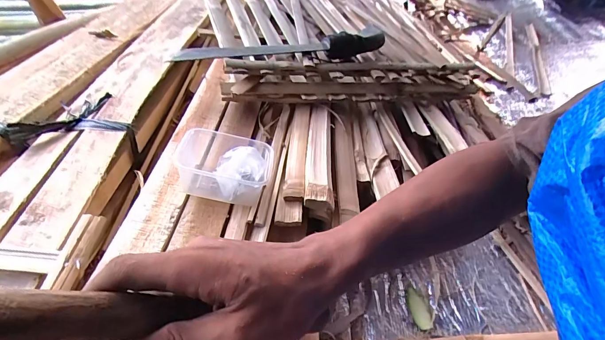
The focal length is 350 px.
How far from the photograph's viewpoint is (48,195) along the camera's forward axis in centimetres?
37.5

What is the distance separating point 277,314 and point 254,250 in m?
0.039

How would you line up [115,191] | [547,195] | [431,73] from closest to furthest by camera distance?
1. [547,195]
2. [115,191]
3. [431,73]

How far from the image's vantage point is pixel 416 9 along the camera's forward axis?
3.988 ft

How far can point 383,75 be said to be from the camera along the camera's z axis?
24.14 inches

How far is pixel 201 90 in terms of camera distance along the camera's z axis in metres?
0.566

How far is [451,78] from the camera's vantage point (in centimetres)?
68.0

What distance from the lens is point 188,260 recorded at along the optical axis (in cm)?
18.4

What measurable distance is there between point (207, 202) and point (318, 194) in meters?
0.131

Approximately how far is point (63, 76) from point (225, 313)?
525mm

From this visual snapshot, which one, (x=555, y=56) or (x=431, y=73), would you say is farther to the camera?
(x=555, y=56)

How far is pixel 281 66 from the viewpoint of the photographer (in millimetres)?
553

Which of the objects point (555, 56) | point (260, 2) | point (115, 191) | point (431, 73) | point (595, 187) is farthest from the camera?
point (555, 56)

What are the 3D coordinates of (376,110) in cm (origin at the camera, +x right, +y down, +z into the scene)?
(13.3, -10.7, 63.5)

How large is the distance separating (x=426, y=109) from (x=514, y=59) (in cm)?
55.3

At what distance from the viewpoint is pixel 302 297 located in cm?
19.9

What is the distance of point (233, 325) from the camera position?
17.8 cm

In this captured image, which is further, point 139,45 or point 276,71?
point 139,45

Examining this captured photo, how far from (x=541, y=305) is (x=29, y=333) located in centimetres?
58.1

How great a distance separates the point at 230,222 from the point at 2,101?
34.8 cm

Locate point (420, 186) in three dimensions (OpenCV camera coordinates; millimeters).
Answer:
(93, 13, 280)

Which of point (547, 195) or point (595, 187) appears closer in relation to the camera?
point (595, 187)

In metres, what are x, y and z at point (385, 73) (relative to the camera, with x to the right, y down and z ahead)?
(0.146, -0.169, 0.619)
